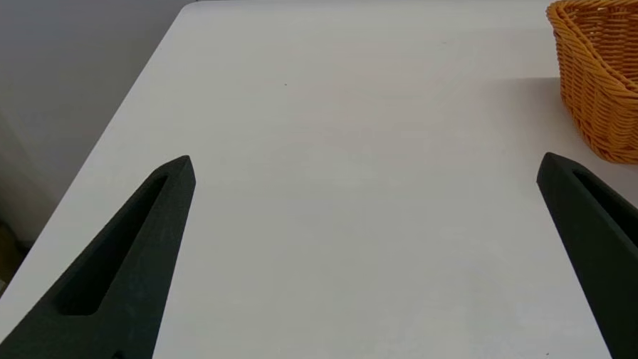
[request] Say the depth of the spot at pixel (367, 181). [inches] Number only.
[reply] 15.8
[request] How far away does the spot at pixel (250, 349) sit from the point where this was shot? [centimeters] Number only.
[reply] 29.2
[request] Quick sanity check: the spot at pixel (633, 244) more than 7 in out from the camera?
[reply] no
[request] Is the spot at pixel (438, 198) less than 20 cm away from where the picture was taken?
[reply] no
